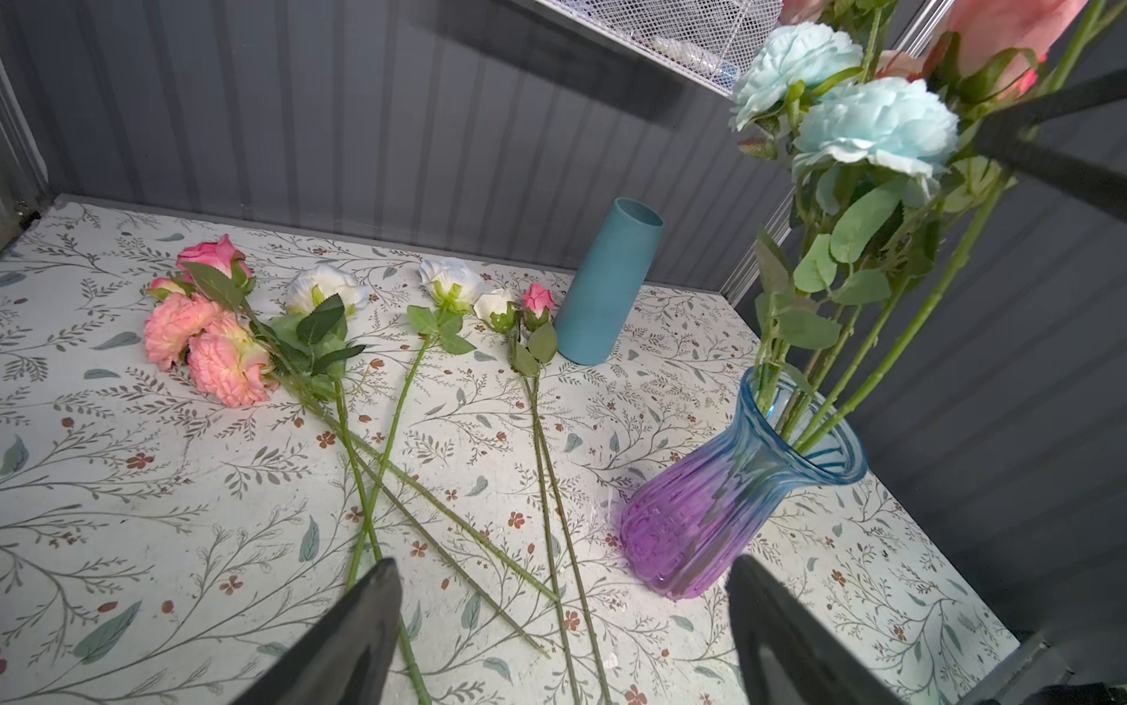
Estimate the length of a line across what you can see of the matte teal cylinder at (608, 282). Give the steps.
Real span ~ 8.3 cm
Edges: (579, 269), (636, 295)
Apparent span = sqrt((636 - 579)**2 + (295 - 269)**2) = 63 px
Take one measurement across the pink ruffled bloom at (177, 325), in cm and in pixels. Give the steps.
Real span ~ 3.9 cm
Edges: (157, 307), (190, 338)
Apparent span = sqrt((190 - 157)**2 + (338 - 307)**2) = 45 px
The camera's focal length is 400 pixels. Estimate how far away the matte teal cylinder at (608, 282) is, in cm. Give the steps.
Depth = focal length * real span / apparent span = 400 * 8.3 / 63 = 52.7 cm
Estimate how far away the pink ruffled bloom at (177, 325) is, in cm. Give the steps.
Depth = focal length * real span / apparent span = 400 * 3.9 / 45 = 34.7 cm
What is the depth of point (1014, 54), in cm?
22.2
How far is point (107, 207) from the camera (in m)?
0.481
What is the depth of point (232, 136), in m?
0.505
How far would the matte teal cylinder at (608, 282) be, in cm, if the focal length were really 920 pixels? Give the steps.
Depth = focal length * real span / apparent span = 920 * 8.3 / 63 = 121.2 cm
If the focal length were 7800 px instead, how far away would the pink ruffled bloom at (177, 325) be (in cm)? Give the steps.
Depth = focal length * real span / apparent span = 7800 * 3.9 / 45 = 676.0 cm
